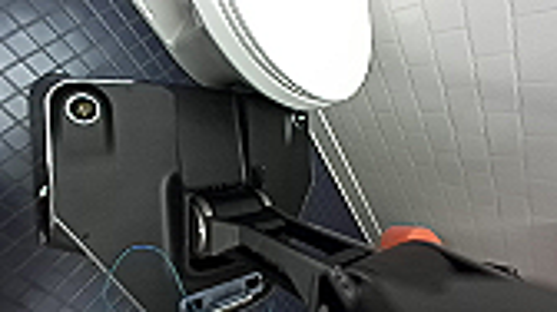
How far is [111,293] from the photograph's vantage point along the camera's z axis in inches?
34.12

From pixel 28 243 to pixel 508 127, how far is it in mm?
1261

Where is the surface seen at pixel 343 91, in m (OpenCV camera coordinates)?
(0.161, -0.172, 0.697)

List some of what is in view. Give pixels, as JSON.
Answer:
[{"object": "sponge", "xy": [409, 237]}]

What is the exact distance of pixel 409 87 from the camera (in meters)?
0.878

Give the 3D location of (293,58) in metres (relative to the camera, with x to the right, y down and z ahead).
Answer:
(0.038, -0.215, 0.599)

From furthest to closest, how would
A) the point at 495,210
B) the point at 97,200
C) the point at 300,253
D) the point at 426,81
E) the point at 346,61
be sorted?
the point at 495,210 > the point at 426,81 > the point at 346,61 > the point at 97,200 > the point at 300,253

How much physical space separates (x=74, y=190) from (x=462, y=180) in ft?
3.610

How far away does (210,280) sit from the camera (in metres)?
0.689

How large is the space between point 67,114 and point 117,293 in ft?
1.950

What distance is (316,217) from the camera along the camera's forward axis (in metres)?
1.427

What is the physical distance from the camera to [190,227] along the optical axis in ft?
2.031

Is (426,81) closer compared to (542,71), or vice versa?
(542,71)

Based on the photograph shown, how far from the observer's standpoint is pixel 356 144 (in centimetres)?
122.3

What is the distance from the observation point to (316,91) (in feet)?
2.130

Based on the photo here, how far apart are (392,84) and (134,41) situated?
0.766 meters

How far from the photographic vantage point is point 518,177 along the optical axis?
0.853 m

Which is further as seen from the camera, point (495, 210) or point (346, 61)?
point (495, 210)
